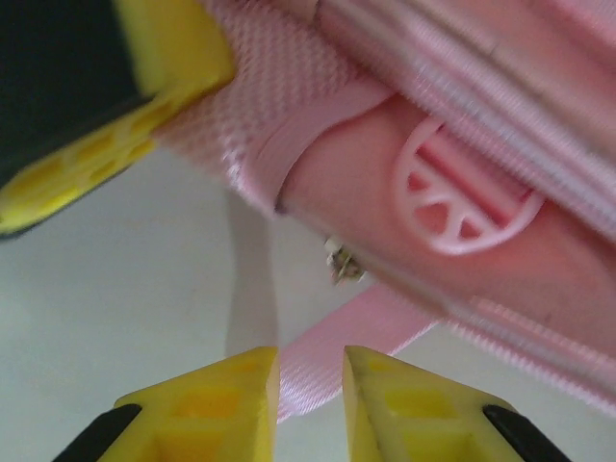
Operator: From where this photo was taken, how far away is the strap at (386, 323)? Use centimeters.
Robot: 16
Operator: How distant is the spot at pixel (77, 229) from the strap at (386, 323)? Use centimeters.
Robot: 16
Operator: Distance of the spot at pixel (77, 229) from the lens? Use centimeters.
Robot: 20
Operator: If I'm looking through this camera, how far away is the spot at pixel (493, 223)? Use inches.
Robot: 4
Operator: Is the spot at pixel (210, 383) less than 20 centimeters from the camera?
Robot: yes
